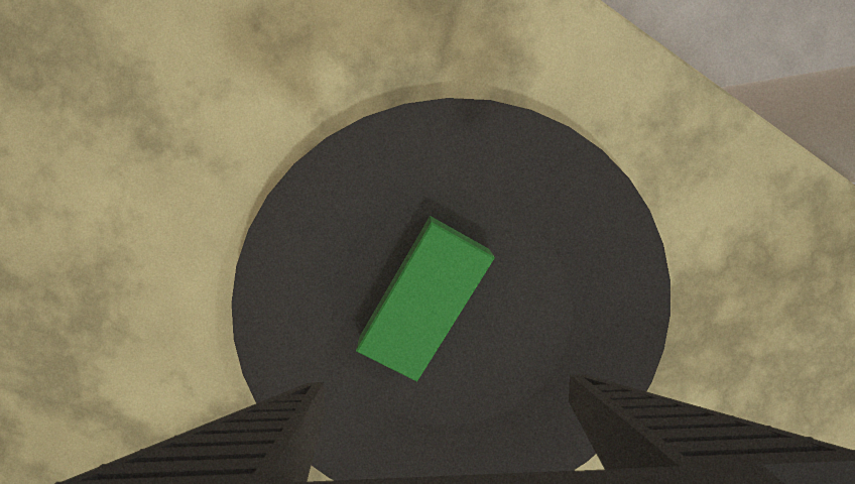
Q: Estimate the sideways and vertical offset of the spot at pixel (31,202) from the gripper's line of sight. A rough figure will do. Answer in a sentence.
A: I'd say 20 centimeters left and 4 centimeters up.
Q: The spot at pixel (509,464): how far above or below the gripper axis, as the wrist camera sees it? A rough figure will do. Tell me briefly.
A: 12 centimeters down in the wrist view.
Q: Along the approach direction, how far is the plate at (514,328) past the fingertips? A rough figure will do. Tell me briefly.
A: Roughly 13 centimeters.
